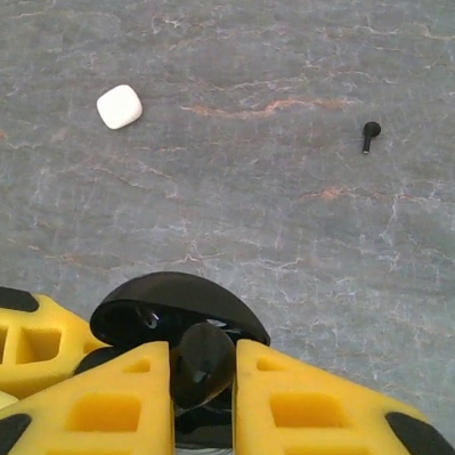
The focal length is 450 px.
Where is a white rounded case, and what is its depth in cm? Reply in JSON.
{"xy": [119, 105], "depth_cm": 48.6}
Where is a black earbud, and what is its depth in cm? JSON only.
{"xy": [201, 348], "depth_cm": 8.5}
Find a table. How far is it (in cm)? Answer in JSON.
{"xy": [292, 30], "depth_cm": 50.7}
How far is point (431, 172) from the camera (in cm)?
43.0
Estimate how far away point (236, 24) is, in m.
0.521
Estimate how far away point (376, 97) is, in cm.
46.5
